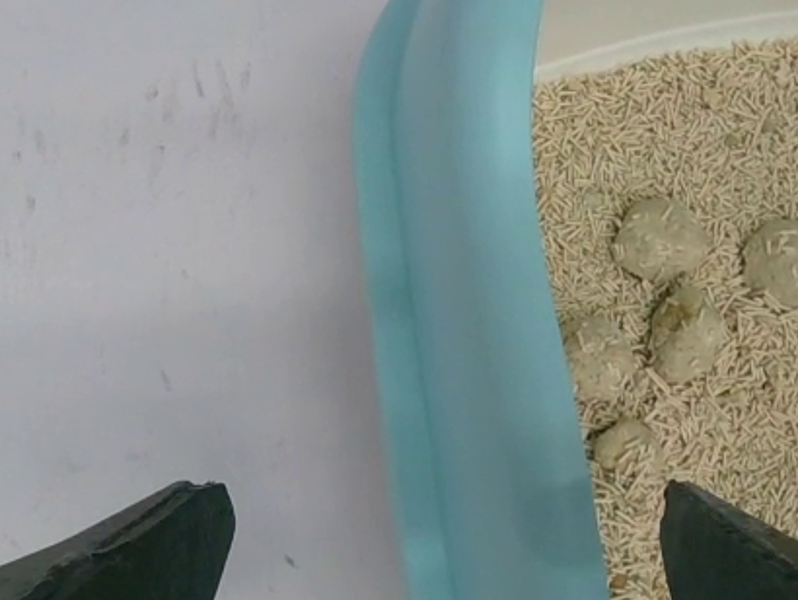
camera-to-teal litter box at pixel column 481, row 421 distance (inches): 7.0
